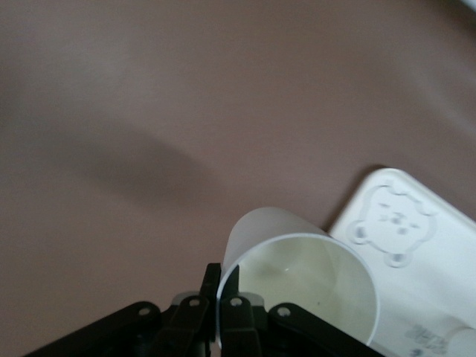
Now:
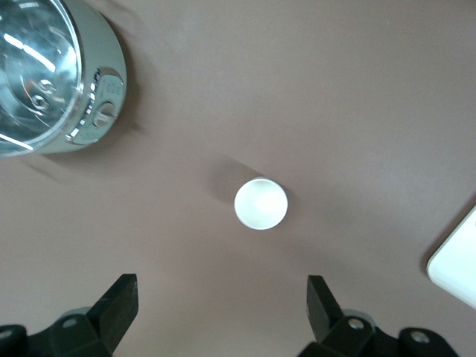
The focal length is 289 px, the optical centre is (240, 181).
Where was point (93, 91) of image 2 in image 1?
out of view
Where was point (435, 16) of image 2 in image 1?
out of view
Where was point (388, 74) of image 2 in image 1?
[212, 19]
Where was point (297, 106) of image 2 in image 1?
[81, 62]
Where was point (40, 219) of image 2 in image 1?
out of view
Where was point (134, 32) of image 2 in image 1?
out of view
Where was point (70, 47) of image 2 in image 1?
out of view
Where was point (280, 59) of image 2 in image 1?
out of view
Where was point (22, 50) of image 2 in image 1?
out of view
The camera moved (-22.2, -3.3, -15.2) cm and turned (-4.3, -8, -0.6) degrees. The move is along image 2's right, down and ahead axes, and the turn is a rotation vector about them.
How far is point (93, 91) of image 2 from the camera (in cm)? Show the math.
In image 1: out of view, so can't triangulate
Depth ≈ 37.7 cm
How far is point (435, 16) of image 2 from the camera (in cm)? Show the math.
In image 1: out of view, so can't triangulate
Depth ≈ 43.7 cm
